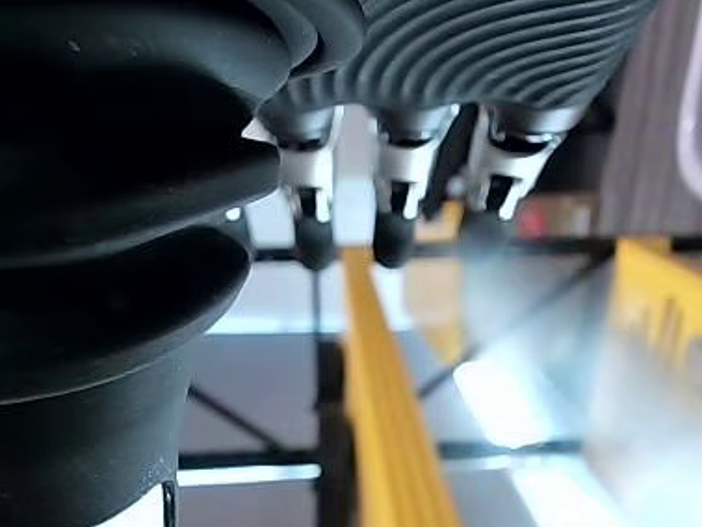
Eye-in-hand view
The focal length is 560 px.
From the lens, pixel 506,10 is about 90 millimetres away.
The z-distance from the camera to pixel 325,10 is 66 millimetres.
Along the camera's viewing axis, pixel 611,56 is 107 millimetres out.
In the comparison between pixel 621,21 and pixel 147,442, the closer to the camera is pixel 147,442.
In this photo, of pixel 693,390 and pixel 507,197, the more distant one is pixel 693,390.
